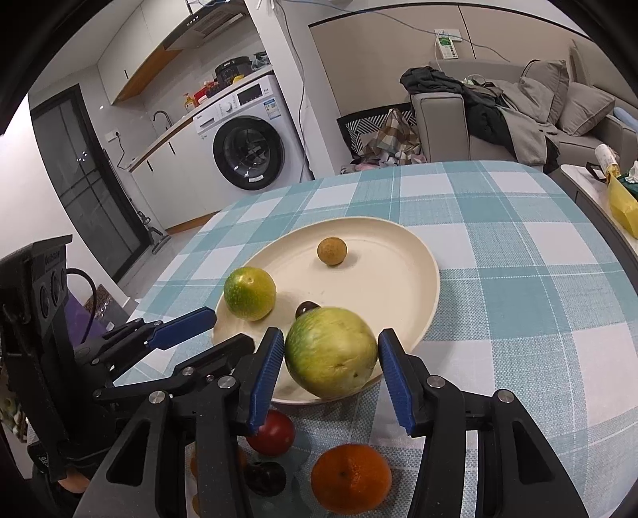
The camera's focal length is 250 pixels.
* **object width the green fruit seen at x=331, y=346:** 4 centimeters.
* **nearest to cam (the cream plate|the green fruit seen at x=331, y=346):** The green fruit.
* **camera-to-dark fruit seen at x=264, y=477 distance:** 10 centimeters.
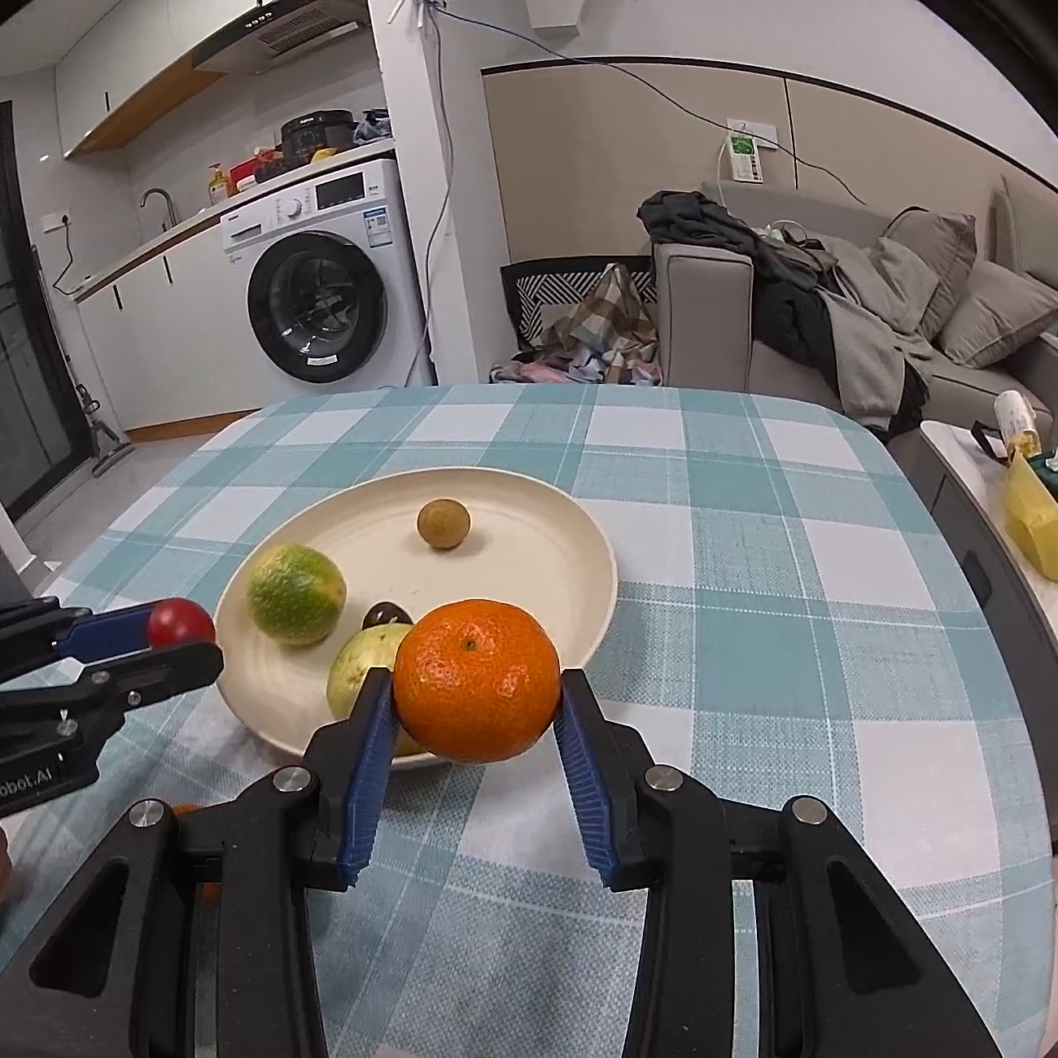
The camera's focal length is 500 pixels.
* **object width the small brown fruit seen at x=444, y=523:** 3 centimeters.
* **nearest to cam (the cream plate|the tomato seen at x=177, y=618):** The tomato.
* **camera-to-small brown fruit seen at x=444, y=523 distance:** 27 centimeters.
